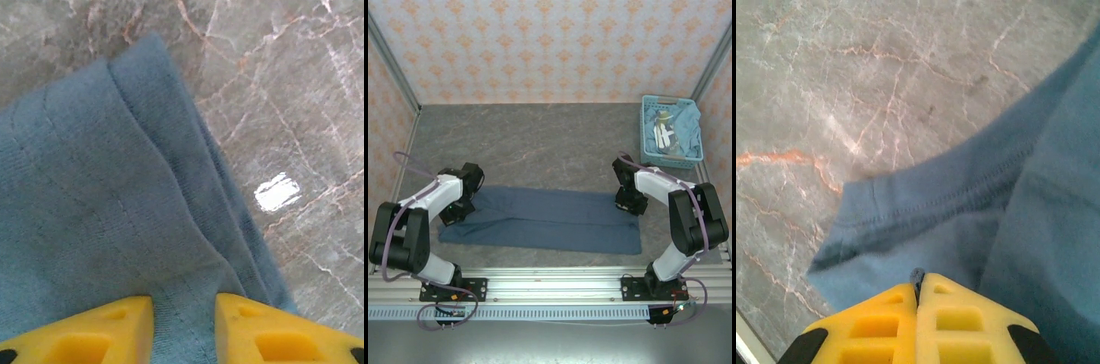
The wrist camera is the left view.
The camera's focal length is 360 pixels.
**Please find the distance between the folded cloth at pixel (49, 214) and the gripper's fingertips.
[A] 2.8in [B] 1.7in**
[B] 1.7in

